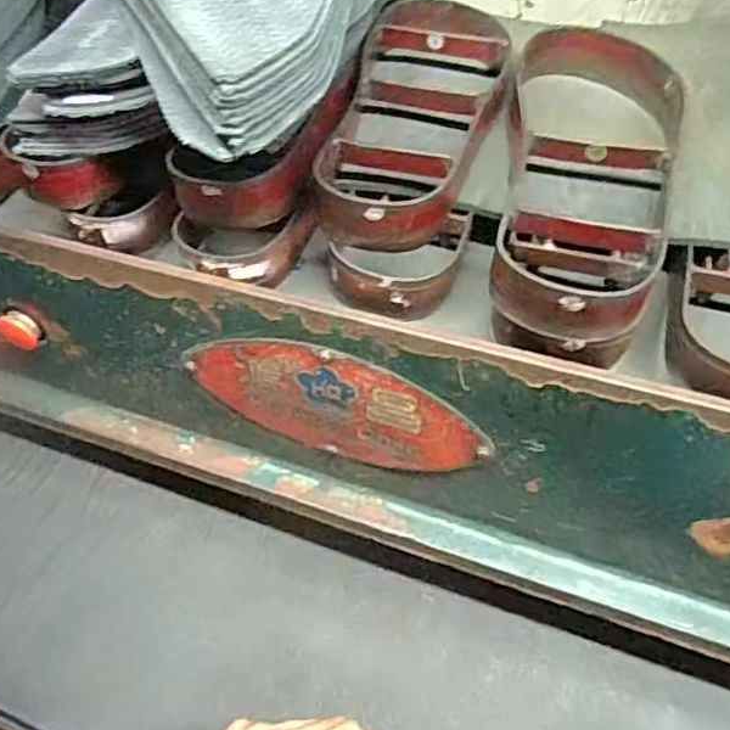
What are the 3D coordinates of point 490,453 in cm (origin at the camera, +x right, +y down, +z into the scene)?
(8.7, 6.0, 48.6)

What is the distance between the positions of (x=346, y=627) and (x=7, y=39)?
1.921ft

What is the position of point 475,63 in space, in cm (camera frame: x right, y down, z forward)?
(8.8, -24.5, 54.5)

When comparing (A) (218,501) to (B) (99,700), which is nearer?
(B) (99,700)

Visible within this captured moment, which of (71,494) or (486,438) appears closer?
(486,438)

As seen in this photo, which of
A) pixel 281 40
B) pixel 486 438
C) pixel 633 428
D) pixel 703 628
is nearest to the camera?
pixel 281 40

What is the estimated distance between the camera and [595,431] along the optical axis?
435 mm

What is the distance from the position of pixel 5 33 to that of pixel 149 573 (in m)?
0.491

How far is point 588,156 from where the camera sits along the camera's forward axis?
0.451 m

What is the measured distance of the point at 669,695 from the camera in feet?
1.946

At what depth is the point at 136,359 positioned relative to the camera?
55.4 cm

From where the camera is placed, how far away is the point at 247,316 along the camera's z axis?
462 mm

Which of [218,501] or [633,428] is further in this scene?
[218,501]

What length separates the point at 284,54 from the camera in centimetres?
33.9

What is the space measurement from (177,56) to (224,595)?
46.6cm

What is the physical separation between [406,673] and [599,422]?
302 millimetres

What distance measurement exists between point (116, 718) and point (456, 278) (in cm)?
44.8

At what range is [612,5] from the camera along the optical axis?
1.397 meters

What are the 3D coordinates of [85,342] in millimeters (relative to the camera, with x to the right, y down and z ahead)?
(-238, -19, 559)

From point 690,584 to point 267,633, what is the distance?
344mm

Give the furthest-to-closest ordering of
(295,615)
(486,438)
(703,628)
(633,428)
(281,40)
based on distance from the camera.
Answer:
(295,615) → (703,628) → (486,438) → (633,428) → (281,40)

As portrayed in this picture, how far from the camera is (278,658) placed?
60.2 centimetres

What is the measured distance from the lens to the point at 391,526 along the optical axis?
572 millimetres
